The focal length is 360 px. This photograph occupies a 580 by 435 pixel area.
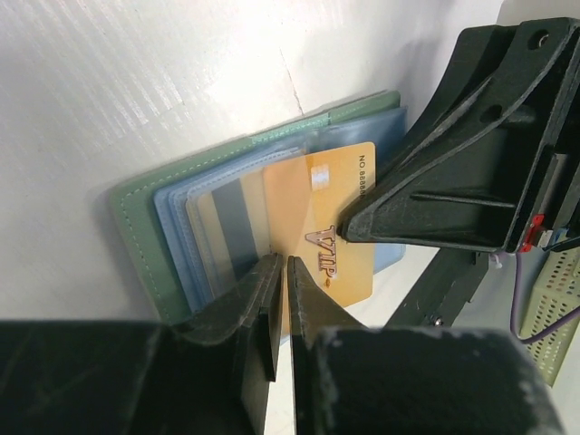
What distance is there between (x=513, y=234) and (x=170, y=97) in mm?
159

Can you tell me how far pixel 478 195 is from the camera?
167mm

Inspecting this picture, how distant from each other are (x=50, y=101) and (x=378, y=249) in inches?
6.57

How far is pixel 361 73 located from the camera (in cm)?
17.8

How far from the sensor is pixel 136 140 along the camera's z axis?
111 millimetres

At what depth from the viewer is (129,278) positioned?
0.120m

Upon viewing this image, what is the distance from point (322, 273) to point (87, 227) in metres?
0.101

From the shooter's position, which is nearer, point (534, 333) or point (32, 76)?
point (32, 76)

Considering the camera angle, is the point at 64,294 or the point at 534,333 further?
the point at 534,333

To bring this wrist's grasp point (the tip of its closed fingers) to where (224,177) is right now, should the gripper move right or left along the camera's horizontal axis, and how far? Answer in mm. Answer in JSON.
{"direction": "left", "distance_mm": 21}

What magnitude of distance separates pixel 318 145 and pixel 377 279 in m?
0.124

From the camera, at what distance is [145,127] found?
4.40 inches

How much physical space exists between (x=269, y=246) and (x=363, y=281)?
58 mm

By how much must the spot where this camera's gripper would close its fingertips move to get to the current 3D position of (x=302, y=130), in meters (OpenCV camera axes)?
(0.008, -0.055, 0.005)

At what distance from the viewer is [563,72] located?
140 millimetres

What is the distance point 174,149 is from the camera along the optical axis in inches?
4.73

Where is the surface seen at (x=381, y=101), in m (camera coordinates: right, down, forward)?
(0.047, -0.064, 0.189)

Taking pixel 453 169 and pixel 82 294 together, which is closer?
pixel 82 294

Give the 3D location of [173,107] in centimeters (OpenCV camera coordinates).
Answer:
(-4.0, -3.7, 11.6)

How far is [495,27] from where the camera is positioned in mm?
163

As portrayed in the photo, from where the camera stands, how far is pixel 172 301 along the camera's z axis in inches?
5.10

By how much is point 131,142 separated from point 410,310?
262 mm

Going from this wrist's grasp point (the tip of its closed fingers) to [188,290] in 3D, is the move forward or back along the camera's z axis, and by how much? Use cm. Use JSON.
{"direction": "back", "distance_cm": 1.8}

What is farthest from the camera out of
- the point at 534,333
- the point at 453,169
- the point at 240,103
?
the point at 534,333

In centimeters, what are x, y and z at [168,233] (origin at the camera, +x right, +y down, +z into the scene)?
(-4.3, 0.4, 12.0)

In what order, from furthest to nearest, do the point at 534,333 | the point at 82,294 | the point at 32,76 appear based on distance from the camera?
the point at 534,333
the point at 82,294
the point at 32,76

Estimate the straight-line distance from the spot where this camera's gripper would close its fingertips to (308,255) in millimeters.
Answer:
17
